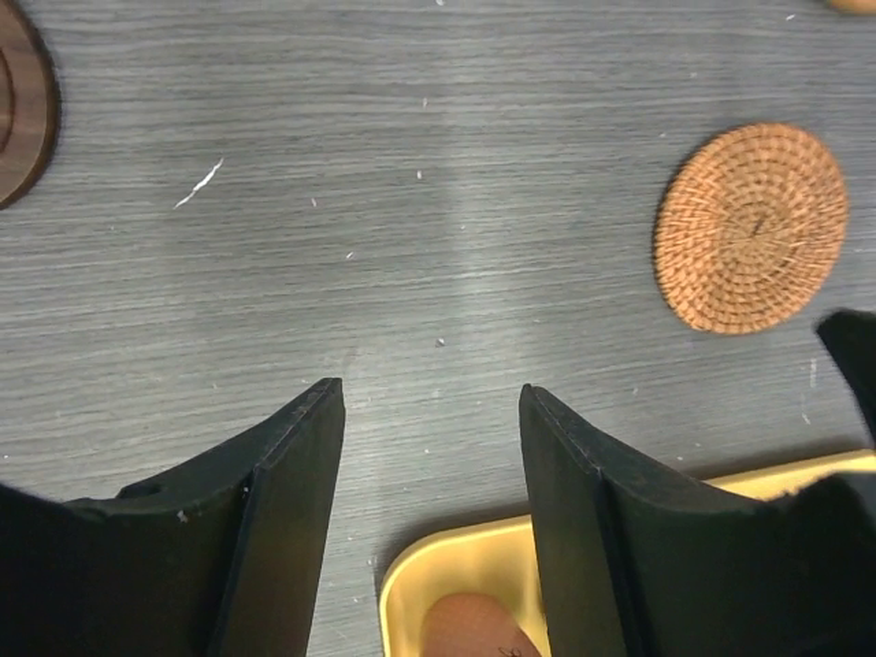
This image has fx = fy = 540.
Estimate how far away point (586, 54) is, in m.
0.216
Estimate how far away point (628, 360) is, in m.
0.259
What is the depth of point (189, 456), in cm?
22.6
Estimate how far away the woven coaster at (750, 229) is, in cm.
25.4
